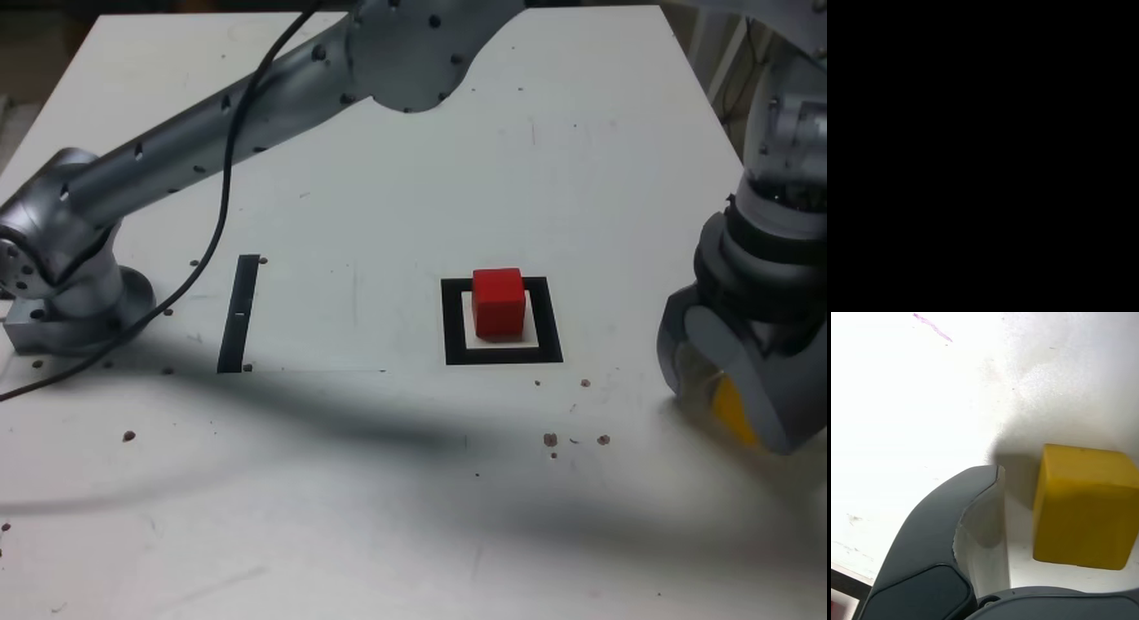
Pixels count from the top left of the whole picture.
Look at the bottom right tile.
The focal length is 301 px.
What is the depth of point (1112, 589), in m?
0.187
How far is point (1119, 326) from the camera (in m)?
0.121
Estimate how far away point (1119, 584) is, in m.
0.184
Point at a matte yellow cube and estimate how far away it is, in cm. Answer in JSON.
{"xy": [1090, 506], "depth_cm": 11.6}
